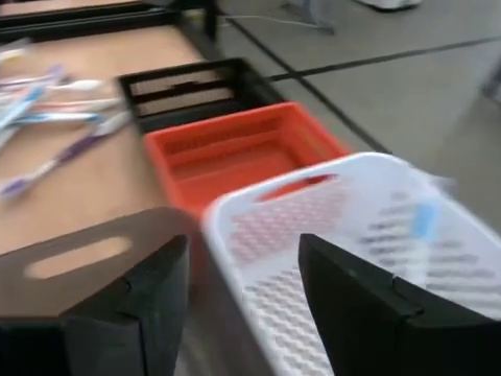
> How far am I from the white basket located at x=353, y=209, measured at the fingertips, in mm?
179 millimetres
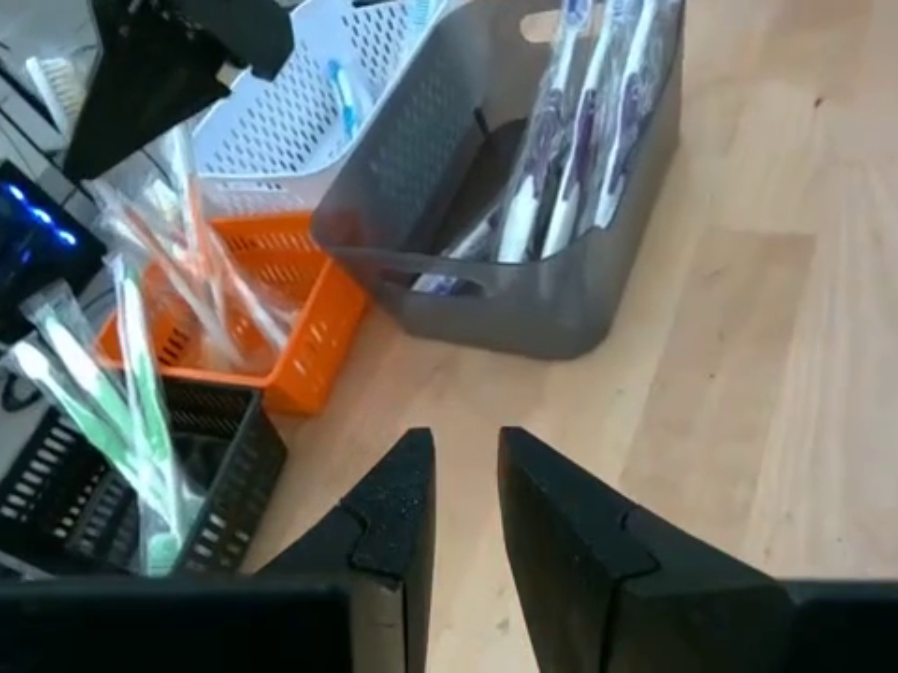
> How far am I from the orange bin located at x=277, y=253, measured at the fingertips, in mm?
291 millimetres
